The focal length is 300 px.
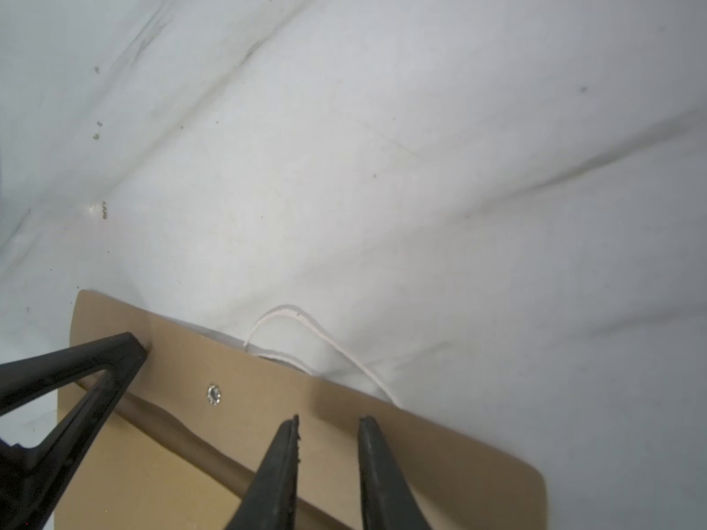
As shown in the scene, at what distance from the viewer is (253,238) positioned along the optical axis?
119mm

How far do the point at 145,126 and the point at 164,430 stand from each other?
142 millimetres

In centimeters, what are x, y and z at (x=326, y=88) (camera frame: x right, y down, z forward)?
(-1.1, -6.0, 10.9)

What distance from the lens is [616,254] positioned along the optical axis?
0.08 metres

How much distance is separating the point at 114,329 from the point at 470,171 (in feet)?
0.61

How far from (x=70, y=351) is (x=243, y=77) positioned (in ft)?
0.45

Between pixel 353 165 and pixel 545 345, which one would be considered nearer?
pixel 545 345

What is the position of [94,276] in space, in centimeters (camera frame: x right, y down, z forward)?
(-15.0, 0.6, 16.0)

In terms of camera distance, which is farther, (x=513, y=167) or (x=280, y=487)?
(x=513, y=167)

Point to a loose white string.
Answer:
(304, 322)

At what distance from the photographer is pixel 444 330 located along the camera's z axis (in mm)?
94

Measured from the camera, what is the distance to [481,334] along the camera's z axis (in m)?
0.09

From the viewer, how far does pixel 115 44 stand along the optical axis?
6.11 inches

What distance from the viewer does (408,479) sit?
0.10m

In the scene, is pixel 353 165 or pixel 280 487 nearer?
pixel 280 487

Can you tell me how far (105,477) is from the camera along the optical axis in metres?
0.15

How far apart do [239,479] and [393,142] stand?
5.34 inches

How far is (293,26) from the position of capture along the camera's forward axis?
0.12 meters
